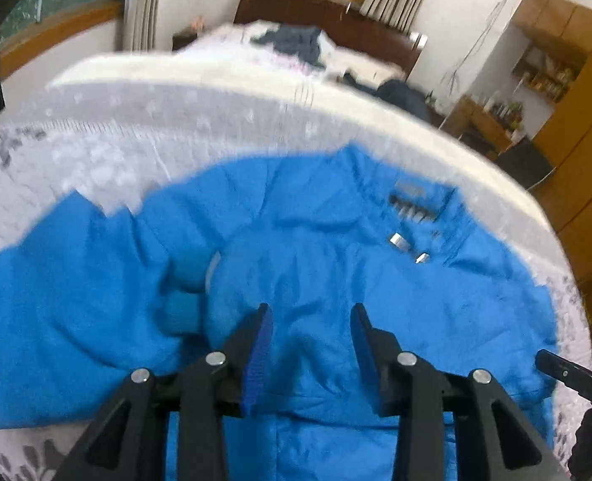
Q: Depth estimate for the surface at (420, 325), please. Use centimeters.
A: 18.5 cm.
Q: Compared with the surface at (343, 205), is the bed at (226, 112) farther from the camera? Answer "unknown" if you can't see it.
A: Yes.
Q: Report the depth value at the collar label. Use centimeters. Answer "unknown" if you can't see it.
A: 27.0 cm.
